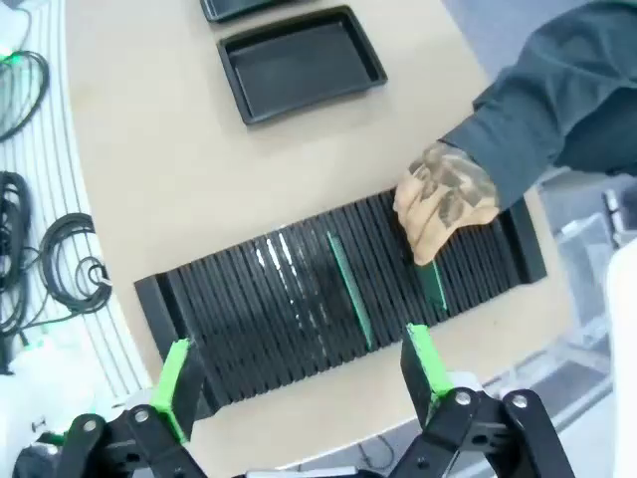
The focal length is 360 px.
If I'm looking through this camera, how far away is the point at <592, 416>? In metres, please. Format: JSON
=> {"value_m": 1.300}
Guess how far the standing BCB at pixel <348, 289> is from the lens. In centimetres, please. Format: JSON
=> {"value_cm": 39.3}
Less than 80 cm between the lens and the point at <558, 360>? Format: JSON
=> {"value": false}
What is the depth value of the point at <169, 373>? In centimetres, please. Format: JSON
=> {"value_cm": 11.1}
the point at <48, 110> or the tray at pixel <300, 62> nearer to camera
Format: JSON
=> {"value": "tray at pixel <300, 62>"}
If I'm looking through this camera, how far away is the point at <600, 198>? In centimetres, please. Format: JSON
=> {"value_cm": 141.9}
